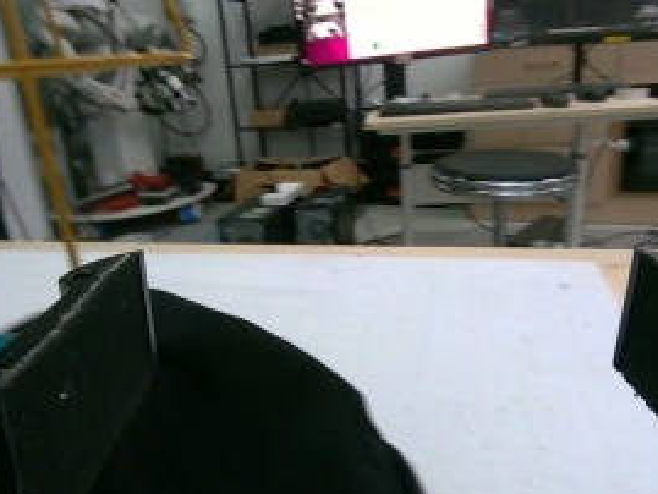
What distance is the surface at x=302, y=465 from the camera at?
It's 5.4 in away.
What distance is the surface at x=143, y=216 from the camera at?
It's 120.6 in away.
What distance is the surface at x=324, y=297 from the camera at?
It's 16.1 in away.
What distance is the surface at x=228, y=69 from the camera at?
It's 125.3 in away.
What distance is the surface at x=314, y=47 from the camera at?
It's 69.3 in away.
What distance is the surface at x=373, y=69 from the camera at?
It's 126.6 in away.
